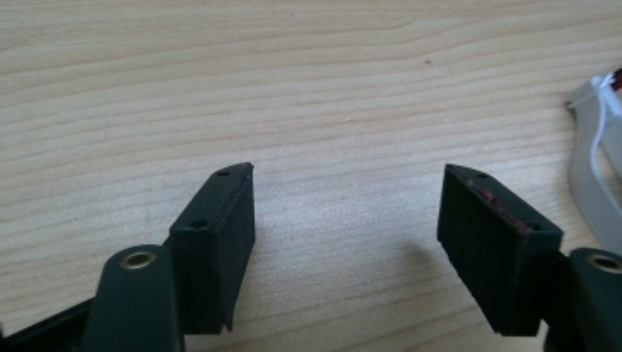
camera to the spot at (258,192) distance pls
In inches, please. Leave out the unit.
4.7
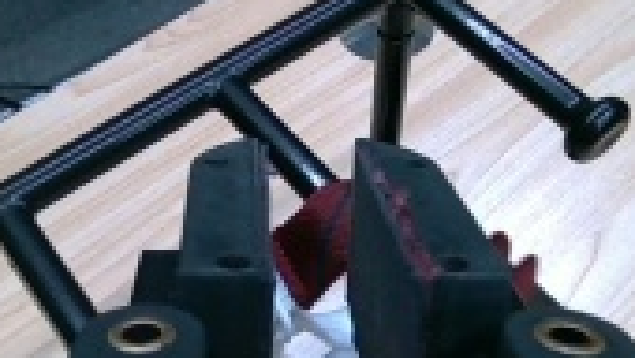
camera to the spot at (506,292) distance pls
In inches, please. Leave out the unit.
3.0
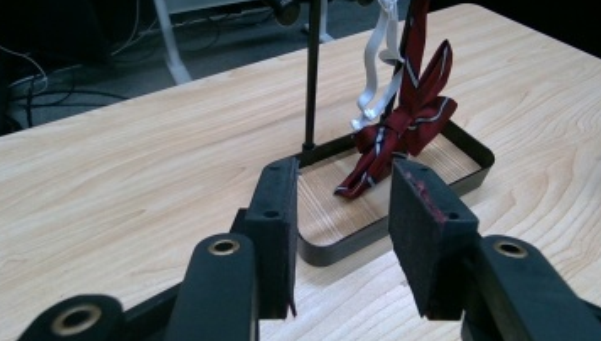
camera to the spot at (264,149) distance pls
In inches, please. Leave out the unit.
15.0
